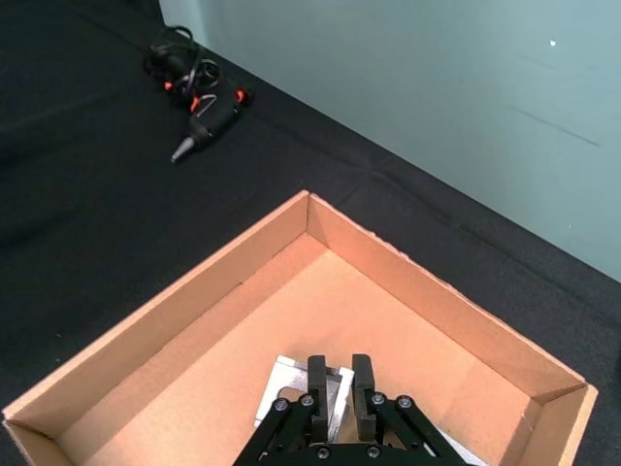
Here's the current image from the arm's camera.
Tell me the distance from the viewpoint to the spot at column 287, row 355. 23.0 cm
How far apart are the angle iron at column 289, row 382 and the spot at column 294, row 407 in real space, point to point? 3.9 cm
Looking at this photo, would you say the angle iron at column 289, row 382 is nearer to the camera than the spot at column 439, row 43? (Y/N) Y
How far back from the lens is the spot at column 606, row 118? 45.7 cm
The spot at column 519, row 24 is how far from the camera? 46.5 cm
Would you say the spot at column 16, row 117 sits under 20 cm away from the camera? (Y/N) N
